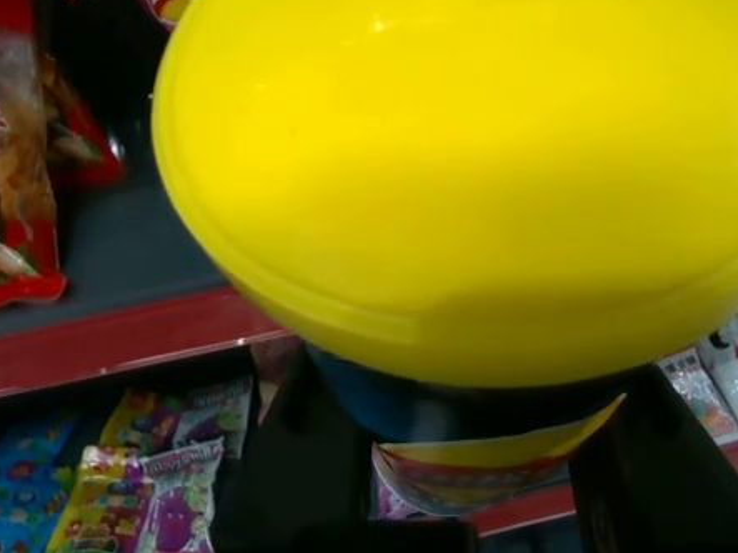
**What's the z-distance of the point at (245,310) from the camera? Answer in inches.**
The point at (245,310) sits about 13.0 inches away.

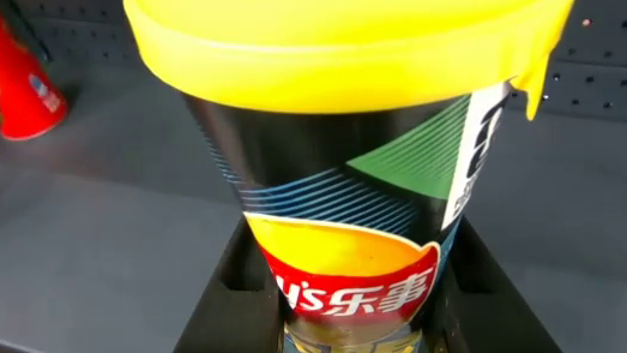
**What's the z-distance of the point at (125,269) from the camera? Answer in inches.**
The point at (125,269) sits about 10.7 inches away.

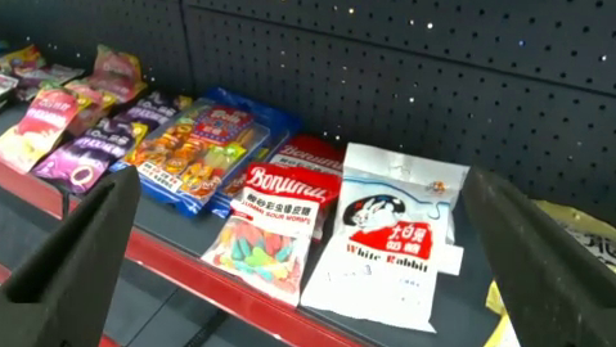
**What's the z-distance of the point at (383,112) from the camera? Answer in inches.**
The point at (383,112) sits about 24.1 inches away.

